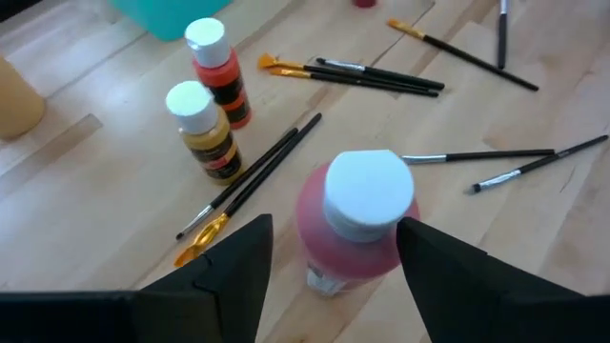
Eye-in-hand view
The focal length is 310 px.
Query: Please tell me the depth of the untouched red bottle at (351, 228) as seen from the camera. In millimeters, please. Answer in JSON.
Result: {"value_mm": 104}
Query: The untouched red bottle at (351, 228) is the target. How far do I shift sideways and vertically to align? In millimeters, please. Answer in JSON. Positive means right and down.
Result: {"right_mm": 5, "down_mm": -3}
